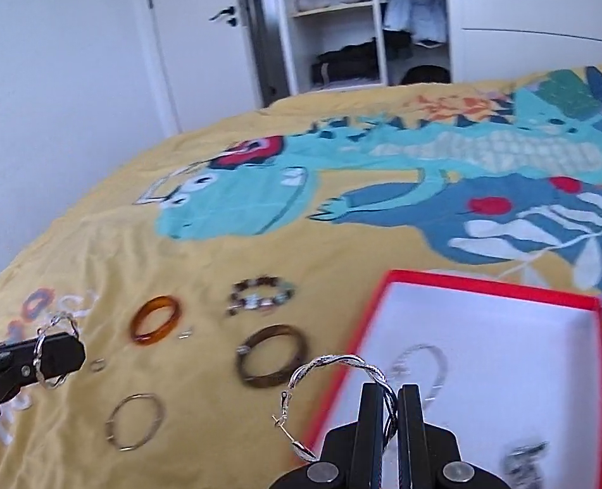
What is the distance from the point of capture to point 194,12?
1876 mm

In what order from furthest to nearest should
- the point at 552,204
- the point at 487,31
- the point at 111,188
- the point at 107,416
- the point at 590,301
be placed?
the point at 487,31 → the point at 111,188 → the point at 552,204 → the point at 107,416 → the point at 590,301

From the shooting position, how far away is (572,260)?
1.167 feet

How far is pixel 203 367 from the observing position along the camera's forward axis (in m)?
0.385

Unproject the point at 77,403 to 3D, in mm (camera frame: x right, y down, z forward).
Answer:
(-274, 169, 377)

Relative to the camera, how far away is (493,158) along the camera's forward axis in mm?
611

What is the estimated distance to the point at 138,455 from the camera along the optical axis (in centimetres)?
30.8

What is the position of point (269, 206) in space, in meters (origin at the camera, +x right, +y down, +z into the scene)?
(-0.053, -0.063, 0.647)

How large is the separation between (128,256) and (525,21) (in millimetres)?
1548

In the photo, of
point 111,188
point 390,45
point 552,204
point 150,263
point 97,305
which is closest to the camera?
point 552,204

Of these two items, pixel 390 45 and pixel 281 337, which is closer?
pixel 281 337

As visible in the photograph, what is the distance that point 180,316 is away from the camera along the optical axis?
0.463m

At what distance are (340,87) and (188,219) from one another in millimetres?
1215

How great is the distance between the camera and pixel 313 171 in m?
0.728

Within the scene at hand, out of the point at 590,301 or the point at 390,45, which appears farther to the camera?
the point at 390,45

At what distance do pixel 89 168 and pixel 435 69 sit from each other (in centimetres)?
193.6

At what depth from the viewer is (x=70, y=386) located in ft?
1.322

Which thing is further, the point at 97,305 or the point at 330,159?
the point at 330,159

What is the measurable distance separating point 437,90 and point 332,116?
0.382m

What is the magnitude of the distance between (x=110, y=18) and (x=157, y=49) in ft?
1.376

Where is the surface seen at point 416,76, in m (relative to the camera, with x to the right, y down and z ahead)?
(0.548, -0.886, 1.835)

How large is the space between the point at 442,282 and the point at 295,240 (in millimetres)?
234

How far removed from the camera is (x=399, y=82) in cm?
173.2
